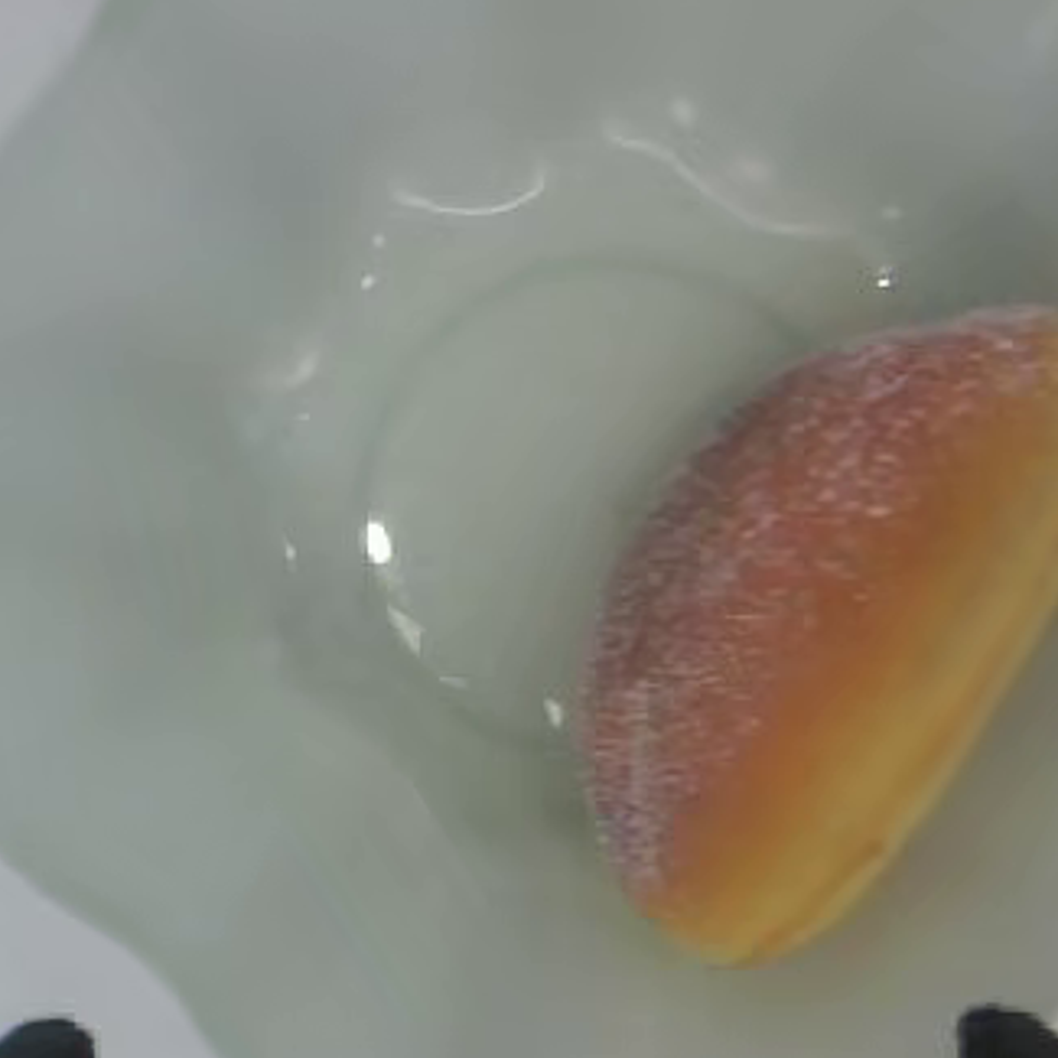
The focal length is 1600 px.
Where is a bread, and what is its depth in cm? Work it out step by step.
Location: (828, 607)
Edge pixels: (634, 896), (1024, 310)
Size in the image = √((1024 − 634)² + (896 − 310)²) = 704 px
Real size ≈ 11.0 cm
Distance from the camera = focal length × real size / size in the image = 1600 × 11.0 / 704 = 25.0 cm
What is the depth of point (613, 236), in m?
0.290
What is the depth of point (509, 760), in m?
0.288
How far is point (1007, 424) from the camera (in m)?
0.239
